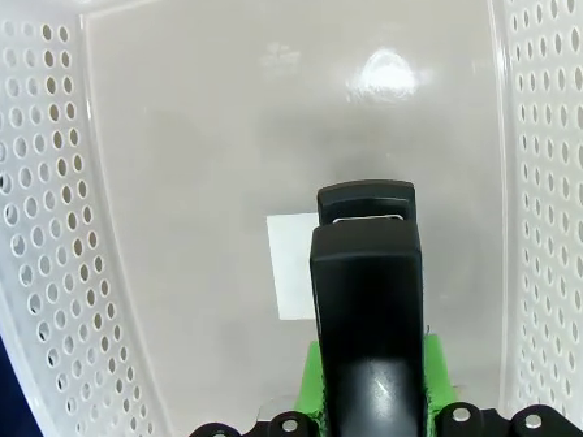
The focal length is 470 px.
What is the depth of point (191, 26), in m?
0.19
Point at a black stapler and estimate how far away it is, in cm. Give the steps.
Location: (368, 354)
Endpoints: (321, 351), (424, 341)
Size in the image = sqrt((424 - 321)^2 + (351 - 341)^2) = 103 px
True size: about 2.8 cm
Depth = focal length * true size / size in the image = 470 * 2.8 / 103 = 12.8 cm
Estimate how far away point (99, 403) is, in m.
0.19
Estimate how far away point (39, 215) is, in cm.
16.1
